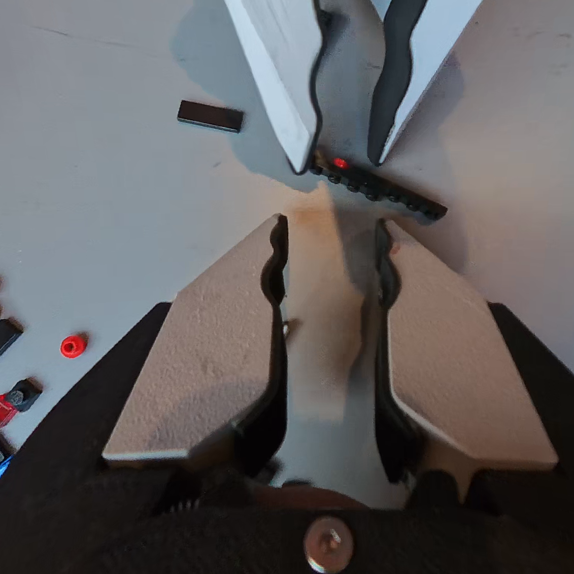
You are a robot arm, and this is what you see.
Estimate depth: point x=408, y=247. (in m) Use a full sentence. The estimated depth of point x=408, y=247 from the camera is 0.109 m.
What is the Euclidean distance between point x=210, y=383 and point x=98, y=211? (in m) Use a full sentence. The direct distance between point x=210, y=383 and point x=98, y=211 works out to 0.112 m.
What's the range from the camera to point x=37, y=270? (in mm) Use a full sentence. In camera coordinates, point x=37, y=270 has a depth of 163 mm.
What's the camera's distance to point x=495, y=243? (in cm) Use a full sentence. The depth of point x=495, y=243 is 15.3 cm.
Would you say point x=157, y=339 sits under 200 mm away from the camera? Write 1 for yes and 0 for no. 1
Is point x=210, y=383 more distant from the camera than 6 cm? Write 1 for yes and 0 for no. 1
